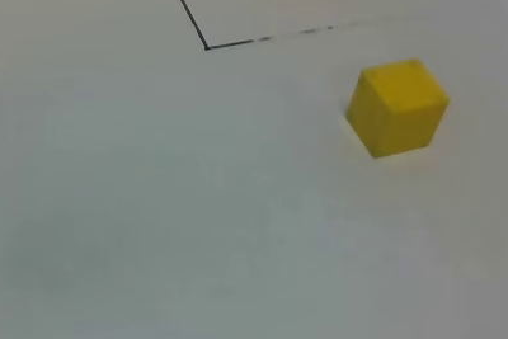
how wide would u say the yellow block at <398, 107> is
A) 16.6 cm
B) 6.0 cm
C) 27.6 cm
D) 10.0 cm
B) 6.0 cm

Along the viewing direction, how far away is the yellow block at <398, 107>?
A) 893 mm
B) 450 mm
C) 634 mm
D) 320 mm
B) 450 mm

